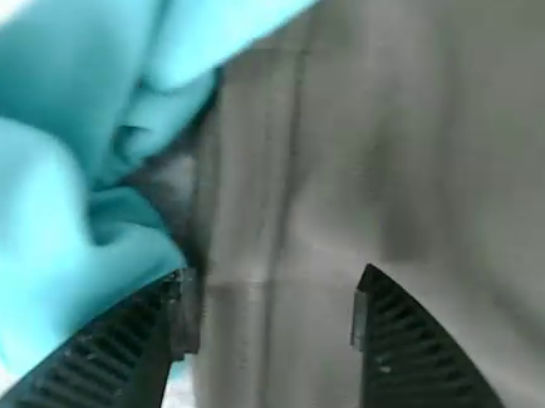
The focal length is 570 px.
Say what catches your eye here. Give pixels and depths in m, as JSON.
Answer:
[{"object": "olive shirt", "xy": [433, 101], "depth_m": 0.130}]

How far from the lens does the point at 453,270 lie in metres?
0.147

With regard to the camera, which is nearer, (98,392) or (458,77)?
(98,392)

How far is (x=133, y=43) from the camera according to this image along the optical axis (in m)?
0.101

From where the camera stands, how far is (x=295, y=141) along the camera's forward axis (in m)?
0.130

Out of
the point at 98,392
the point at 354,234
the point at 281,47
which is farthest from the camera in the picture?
the point at 354,234

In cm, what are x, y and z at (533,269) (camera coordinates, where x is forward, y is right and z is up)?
(14.7, 6.3, -1.6)

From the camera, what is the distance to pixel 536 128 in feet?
0.441

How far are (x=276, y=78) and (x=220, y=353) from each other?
73 millimetres

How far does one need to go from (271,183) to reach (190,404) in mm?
78

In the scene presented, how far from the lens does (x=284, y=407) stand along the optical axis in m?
0.162

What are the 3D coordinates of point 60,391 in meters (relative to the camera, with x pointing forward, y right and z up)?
(0.087, -0.032, -0.029)

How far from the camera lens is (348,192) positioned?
137 mm

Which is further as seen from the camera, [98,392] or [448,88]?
[448,88]

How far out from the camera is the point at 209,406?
0.511ft

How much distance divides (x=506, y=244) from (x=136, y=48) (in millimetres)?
99

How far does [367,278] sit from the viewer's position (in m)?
0.125

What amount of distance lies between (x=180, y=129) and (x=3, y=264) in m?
0.048
